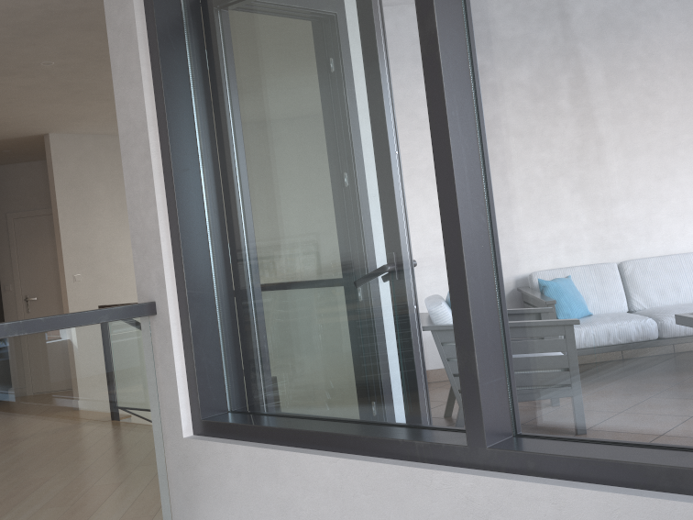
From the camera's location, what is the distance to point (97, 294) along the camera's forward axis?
26.5 ft

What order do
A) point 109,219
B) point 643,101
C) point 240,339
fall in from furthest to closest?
point 109,219
point 240,339
point 643,101

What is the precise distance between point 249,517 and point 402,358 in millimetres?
804

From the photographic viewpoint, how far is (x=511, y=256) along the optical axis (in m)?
2.12

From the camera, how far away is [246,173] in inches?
112

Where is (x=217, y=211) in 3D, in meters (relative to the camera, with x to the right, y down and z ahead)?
(-0.47, -0.18, 2.97)

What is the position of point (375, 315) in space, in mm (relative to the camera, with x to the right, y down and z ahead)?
(87, 170, 2472)

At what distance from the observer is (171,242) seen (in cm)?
296

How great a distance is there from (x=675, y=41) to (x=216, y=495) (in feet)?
6.67

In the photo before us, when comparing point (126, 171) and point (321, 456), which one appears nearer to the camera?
point (321, 456)

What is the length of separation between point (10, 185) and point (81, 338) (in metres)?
7.37

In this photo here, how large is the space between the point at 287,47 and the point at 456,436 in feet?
4.38

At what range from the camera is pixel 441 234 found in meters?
2.27

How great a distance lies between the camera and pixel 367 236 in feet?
8.09

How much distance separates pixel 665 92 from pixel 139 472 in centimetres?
215

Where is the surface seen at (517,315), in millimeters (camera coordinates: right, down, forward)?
(445, 145, 2125)

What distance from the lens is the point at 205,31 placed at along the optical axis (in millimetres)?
2925

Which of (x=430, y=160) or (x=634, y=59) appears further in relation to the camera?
(x=430, y=160)

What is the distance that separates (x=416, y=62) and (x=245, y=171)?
824mm

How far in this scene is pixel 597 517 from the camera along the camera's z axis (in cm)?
183

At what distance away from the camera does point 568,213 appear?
200 cm

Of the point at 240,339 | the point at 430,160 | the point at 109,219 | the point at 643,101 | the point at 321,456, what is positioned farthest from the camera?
the point at 109,219

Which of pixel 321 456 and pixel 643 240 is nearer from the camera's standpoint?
pixel 643 240
